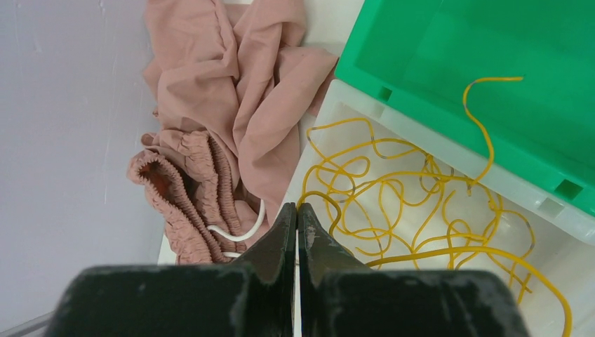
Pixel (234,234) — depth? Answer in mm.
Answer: 332 mm from the camera.
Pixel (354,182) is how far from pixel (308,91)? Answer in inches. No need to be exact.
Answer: Roughly 3 in in a straight line.
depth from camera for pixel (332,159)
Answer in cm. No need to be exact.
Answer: It's 22 cm away.
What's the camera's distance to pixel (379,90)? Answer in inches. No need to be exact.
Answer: Around 6 in.
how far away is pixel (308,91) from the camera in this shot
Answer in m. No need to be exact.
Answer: Somewhere near 0.23 m.
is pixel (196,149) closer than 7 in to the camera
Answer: nope
